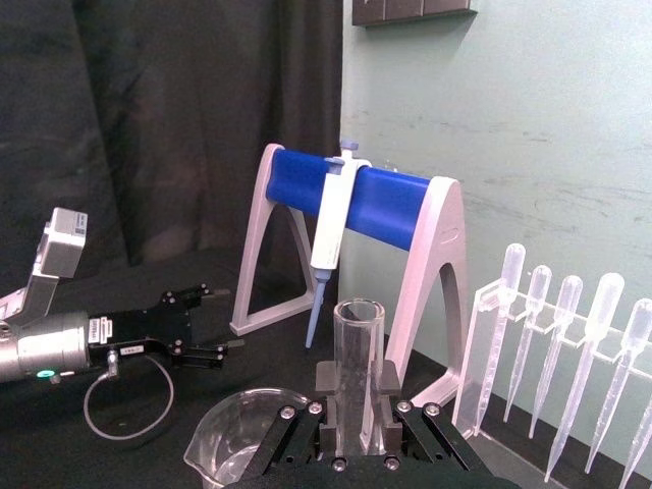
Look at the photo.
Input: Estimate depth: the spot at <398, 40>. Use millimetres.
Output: 806 millimetres, roughly.
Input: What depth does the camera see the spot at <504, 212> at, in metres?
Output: Its depth is about 0.737 metres.
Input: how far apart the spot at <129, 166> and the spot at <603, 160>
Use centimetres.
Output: Just about 80.5 centimetres.
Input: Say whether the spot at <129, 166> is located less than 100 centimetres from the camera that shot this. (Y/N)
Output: Y
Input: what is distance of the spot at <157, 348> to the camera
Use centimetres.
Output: About 41.5 centimetres.
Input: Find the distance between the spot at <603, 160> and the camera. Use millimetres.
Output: Approximately 598 millimetres.
